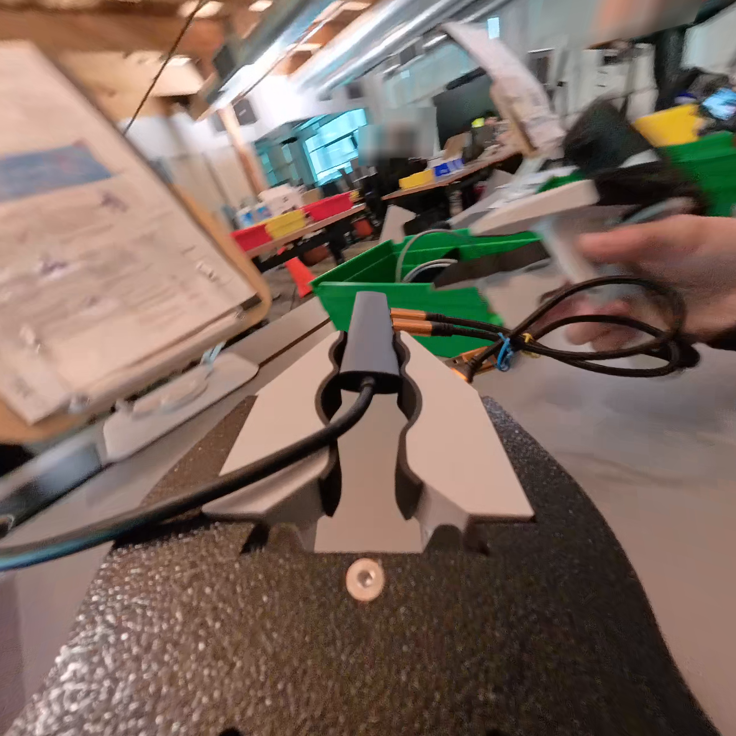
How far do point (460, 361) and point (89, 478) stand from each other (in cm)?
48.6

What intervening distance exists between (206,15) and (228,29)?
371 mm

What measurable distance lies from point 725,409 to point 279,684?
33.1 cm

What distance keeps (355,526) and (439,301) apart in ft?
0.756

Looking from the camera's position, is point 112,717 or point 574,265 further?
point 574,265

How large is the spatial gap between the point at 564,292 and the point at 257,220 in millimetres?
2580

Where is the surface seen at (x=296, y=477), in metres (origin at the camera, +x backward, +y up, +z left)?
(-0.071, -0.025, 0.016)

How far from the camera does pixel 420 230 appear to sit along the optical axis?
81.2 centimetres

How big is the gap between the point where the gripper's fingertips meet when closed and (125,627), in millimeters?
124

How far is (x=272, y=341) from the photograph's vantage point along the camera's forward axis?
59.8 centimetres

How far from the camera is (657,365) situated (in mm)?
276

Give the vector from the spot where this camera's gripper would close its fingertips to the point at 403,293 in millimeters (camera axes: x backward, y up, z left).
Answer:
(-202, 71, -40)

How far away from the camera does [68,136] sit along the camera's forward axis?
0.391 metres

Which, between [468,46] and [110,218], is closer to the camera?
[110,218]

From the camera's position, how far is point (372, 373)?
0.341ft

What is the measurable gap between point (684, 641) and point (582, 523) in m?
0.157

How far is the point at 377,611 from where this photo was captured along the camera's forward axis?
0.047 metres

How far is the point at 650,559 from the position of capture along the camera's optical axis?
0.168 metres

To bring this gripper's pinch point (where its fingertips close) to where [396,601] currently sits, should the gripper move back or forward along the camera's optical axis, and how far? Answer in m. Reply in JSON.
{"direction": "back", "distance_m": 0.105}

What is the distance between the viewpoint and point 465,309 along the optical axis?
1.032ft

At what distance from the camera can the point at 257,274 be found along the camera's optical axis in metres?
0.475

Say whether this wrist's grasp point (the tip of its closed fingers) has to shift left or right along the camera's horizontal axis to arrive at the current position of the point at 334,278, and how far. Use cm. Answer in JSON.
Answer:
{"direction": "left", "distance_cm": 5.6}

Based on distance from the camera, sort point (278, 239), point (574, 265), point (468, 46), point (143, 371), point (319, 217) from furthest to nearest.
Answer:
point (319, 217), point (278, 239), point (468, 46), point (143, 371), point (574, 265)

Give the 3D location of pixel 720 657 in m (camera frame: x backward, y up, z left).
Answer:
(-0.133, -0.125, -0.152)

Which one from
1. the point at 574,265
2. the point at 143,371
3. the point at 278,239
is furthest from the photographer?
the point at 278,239

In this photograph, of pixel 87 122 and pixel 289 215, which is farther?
pixel 289 215

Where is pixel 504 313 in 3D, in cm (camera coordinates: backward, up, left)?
(-22.6, 4.0, -10.0)
